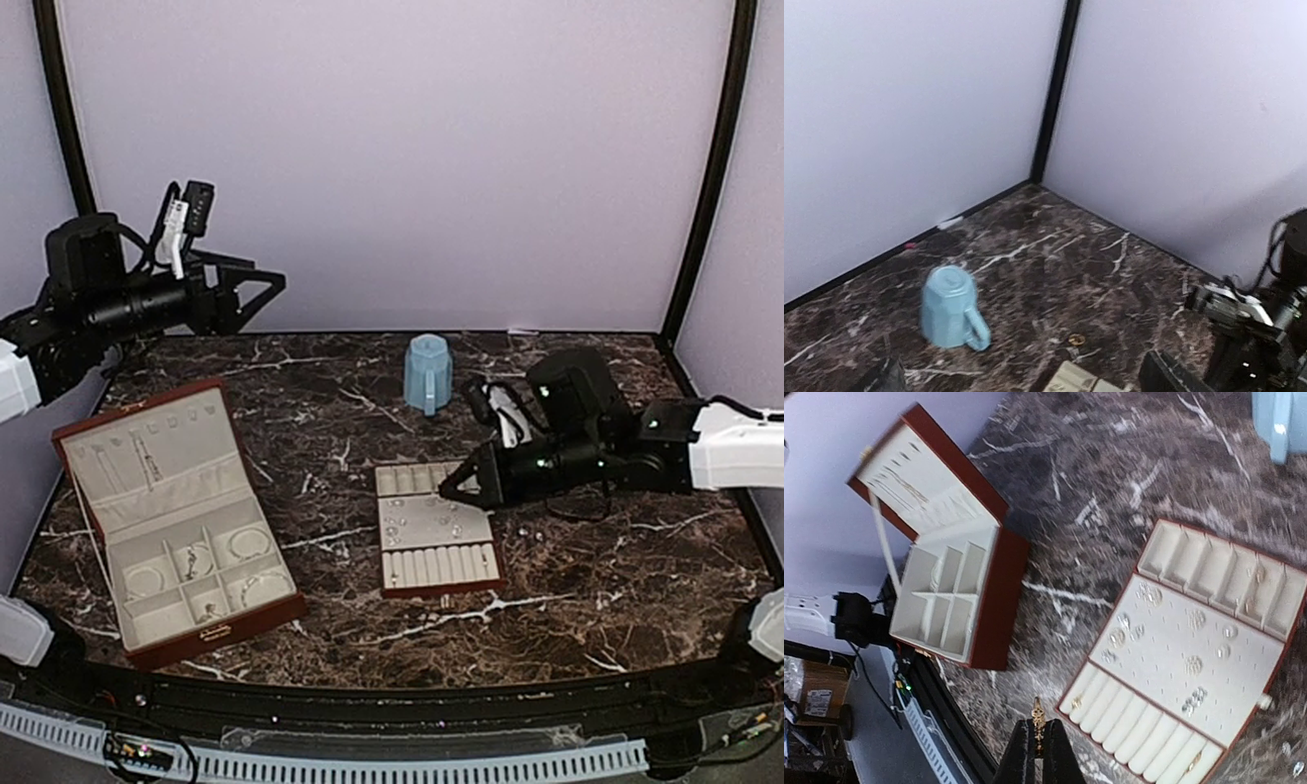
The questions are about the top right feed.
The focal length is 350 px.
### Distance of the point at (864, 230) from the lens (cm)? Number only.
55.5

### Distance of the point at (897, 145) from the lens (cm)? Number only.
54.5

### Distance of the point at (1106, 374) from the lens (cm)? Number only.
48.3

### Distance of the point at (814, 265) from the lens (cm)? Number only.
48.1

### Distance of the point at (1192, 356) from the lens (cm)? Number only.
53.5

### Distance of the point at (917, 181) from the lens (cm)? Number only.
62.5

